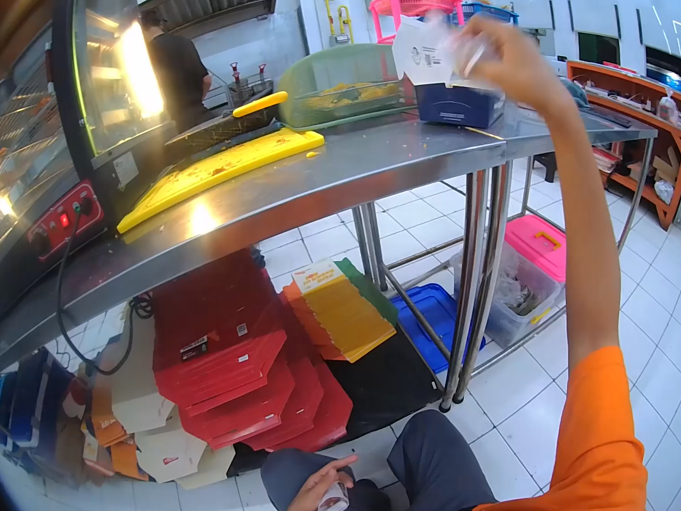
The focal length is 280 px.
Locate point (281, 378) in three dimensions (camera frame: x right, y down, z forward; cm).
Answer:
(-12.2, 24.5, 51.4)

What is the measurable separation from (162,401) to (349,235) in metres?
1.497

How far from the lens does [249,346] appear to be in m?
0.444

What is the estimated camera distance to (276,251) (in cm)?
179.0

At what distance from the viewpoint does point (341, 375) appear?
2.797 ft

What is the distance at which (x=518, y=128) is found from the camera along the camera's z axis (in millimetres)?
335

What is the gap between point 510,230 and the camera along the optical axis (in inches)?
41.97

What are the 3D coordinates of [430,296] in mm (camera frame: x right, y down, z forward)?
(409, 189, 1221)

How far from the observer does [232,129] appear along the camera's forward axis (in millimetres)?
513

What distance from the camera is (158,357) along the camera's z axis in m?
0.447

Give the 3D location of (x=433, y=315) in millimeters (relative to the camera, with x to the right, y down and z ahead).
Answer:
(409, 267, 1171)

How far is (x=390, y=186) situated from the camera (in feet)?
0.885

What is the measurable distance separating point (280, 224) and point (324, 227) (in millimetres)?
1634

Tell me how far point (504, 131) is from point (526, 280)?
0.854 meters

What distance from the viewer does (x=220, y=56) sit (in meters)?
1.884
